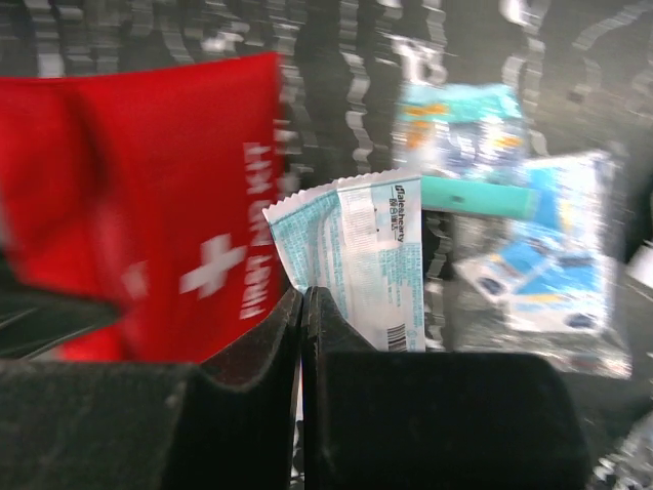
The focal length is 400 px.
- Distance of the spot at pixel (452, 55) from the lens?
- approx. 22.9 cm
- So how far away from us is the spot at pixel (366, 192) in this picture?
- approx. 15.4 cm
- The spot at pixel (639, 166) and the spot at pixel (452, 55): distance?
- approx. 11.4 cm
- From this vantage point, how far off is the spot at pixel (402, 150)?
- approx. 25.0 cm
